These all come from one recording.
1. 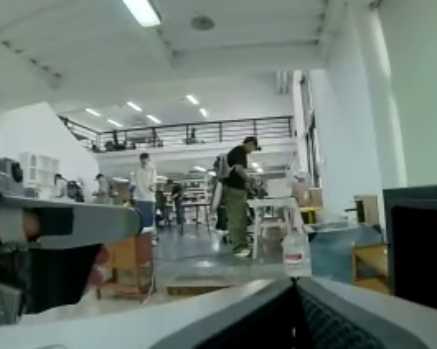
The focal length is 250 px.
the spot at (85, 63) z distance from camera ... 3.1 meters
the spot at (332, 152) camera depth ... 2.8 meters
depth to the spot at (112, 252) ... 2.7 meters
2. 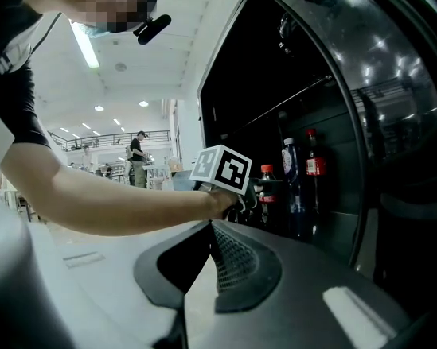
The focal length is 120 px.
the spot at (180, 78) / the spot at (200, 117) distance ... 2.7 meters
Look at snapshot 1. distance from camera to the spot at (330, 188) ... 3.0 meters
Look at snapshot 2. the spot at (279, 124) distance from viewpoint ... 0.4 meters
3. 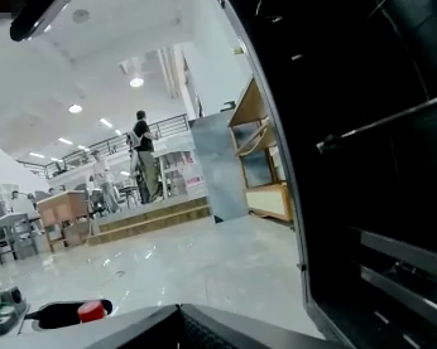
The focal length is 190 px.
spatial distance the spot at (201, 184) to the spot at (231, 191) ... 0.9 meters
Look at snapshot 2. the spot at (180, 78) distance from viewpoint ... 2.1 meters
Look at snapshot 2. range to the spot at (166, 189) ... 2.2 meters
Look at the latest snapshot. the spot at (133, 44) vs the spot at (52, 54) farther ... The spot at (133, 44)
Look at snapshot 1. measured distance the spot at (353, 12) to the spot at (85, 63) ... 3.2 meters
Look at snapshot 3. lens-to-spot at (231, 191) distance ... 1.4 meters
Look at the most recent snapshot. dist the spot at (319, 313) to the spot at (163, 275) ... 0.5 meters
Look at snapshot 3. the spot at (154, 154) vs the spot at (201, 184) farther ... The spot at (154, 154)
